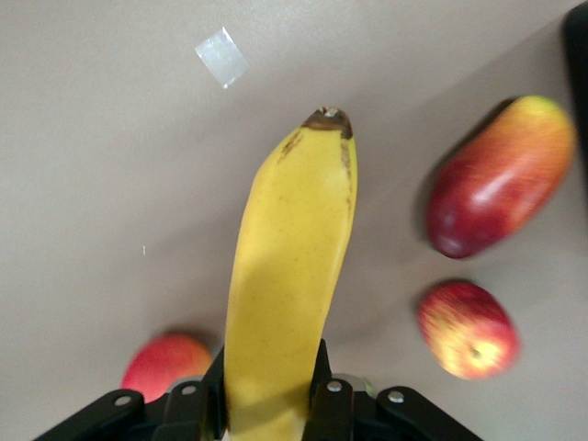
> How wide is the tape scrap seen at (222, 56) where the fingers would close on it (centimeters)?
Something like 2.4cm.
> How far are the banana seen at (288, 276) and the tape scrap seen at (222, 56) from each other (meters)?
approx 0.184m
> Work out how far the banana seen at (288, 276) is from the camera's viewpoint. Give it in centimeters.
About 11.0cm.
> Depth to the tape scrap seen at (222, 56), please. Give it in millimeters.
Depth: 234mm.
